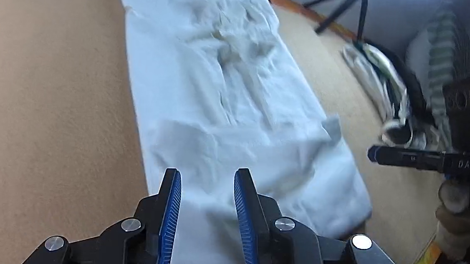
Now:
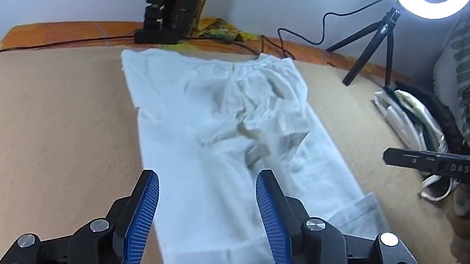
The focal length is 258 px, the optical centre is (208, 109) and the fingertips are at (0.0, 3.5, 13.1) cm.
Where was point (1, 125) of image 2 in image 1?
out of view
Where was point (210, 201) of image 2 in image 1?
[185, 86]
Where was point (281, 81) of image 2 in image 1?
[256, 12]
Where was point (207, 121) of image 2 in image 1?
[186, 26]
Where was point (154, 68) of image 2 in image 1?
out of view
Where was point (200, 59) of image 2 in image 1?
out of view
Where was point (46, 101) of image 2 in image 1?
[43, 0]
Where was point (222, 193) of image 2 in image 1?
[195, 79]
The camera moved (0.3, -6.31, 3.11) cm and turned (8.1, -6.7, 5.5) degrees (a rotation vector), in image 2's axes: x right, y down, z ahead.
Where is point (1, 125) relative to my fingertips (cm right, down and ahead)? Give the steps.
In image 1: out of view, so can't triangulate
Depth: about 19.3 cm
Right of the camera: about -20.4 cm
Down from the camera: about 1.6 cm
Offset = (right, down, depth) - fingertips = (-20.4, 1.6, 19.3) - (0.0, 3.5, 13.1) = (-20.4, -1.9, 6.2) cm
Between the fingers? no
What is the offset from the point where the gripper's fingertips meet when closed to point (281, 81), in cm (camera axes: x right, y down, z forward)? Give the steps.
In image 1: (256, 12)
Lens distortion: too large to triangulate
Depth: about 33.6 cm
Right of the camera: about 9.9 cm
Down from the camera: about -3.7 cm
Offset = (right, down, depth) - fingertips = (9.9, -3.7, 33.6) - (0.0, 3.5, 13.1) = (9.9, -7.2, 20.5) cm
Between the fingers? no
